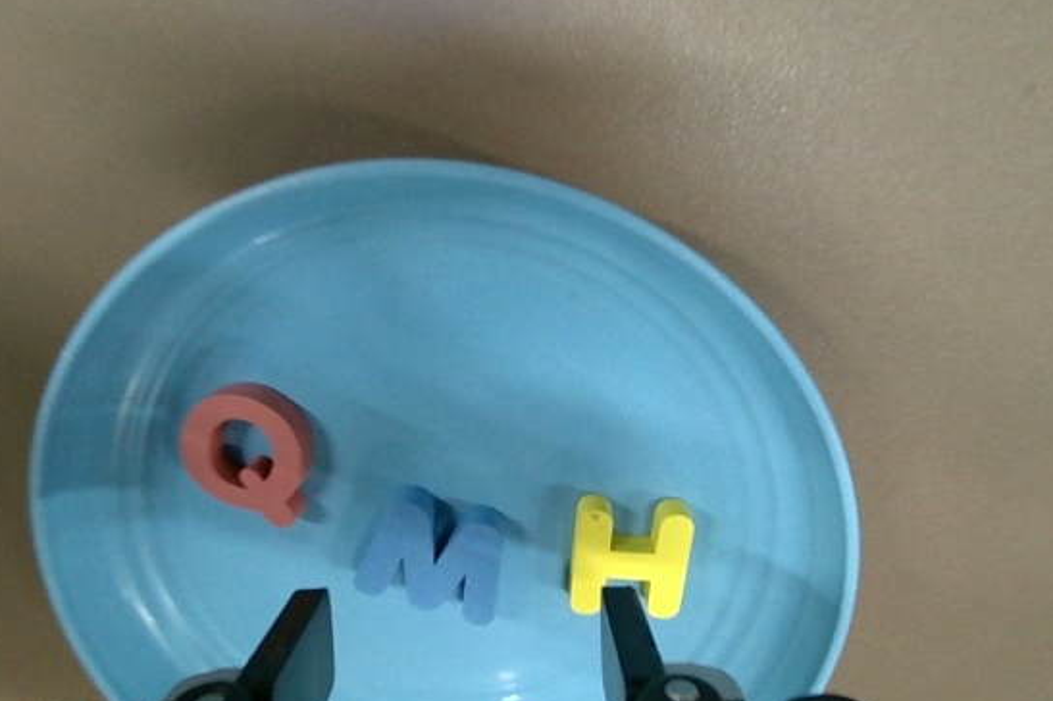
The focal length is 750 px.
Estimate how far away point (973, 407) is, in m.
0.179
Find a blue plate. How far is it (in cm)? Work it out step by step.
Pixel: (472, 285)
Opposite edges: (29, 482), (851, 482)
Size in the image = 851 - 29 = 822 px
True size ≈ 18.8 cm
Depth = focal length × true size / size in the image = 750 × 18.8 / 822 = 17.2 cm
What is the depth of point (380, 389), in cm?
18.4
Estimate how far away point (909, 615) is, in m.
0.199
